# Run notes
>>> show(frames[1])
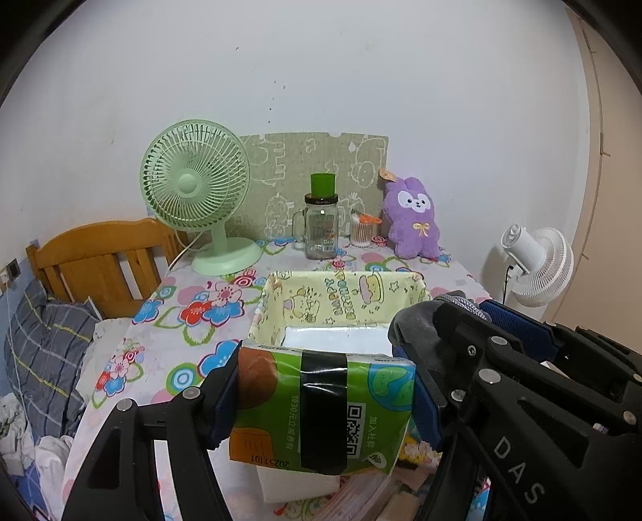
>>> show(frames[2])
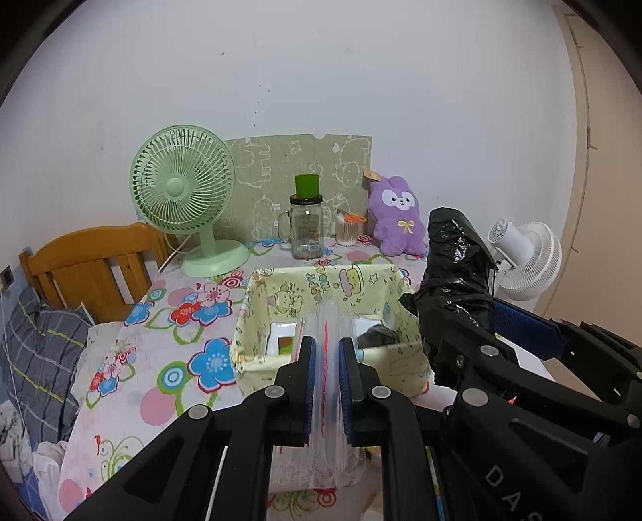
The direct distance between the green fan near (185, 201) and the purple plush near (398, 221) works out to 46.0 centimetres.
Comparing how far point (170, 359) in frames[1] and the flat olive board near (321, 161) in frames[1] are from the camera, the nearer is point (170, 359) in frames[1].
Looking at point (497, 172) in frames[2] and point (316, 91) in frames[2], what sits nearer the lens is point (316, 91) in frames[2].
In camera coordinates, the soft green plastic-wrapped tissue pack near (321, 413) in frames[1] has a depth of 8.2 centimetres.
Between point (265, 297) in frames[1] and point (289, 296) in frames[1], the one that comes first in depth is point (265, 297) in frames[1].
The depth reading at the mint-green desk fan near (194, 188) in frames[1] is 35.8 centimetres.
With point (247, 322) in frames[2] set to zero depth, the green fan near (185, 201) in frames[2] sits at 13.0 centimetres.
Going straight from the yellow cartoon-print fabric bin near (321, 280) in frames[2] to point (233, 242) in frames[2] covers 36.7 centimetres.
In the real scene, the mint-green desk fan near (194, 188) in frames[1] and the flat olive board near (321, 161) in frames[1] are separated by 33.5 centimetres, point to point.
